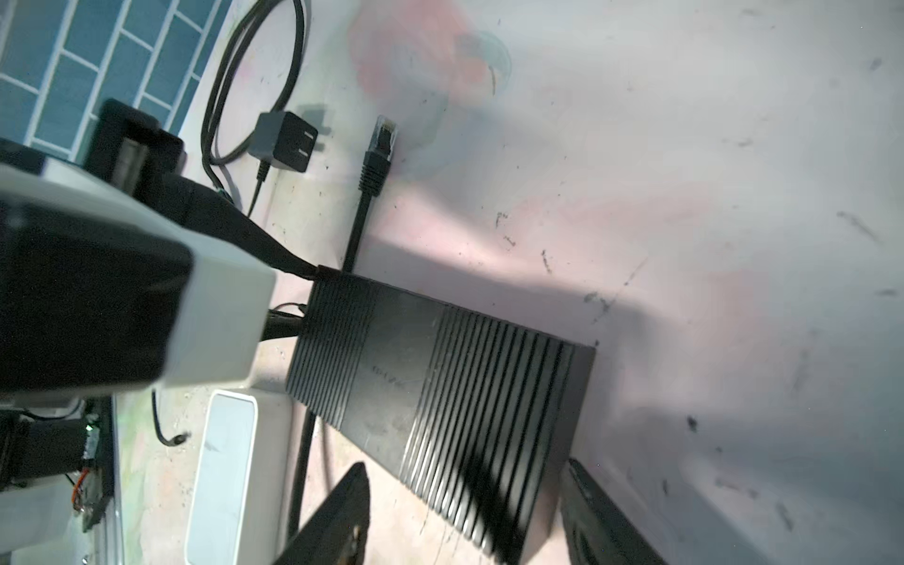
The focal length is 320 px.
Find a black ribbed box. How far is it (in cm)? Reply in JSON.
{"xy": [453, 391], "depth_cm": 10.9}
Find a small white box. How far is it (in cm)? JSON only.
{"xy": [237, 499], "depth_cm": 19.1}
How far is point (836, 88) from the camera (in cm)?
9.3
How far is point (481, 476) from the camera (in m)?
0.100
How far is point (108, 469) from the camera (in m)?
0.377
